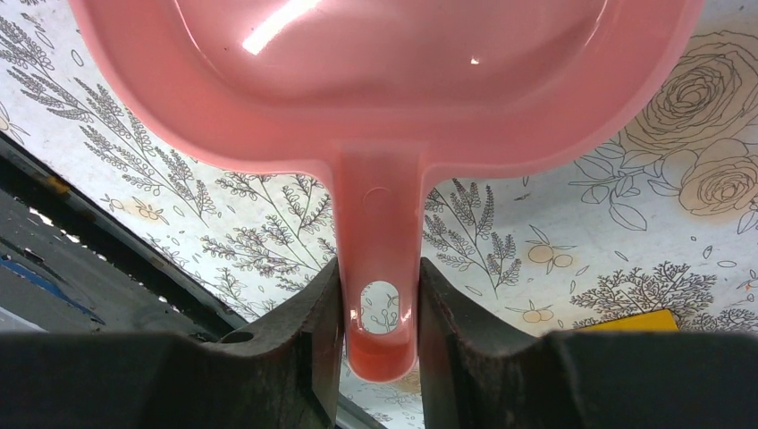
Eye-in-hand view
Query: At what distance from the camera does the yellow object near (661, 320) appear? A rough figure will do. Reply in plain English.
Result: About 182 millimetres.
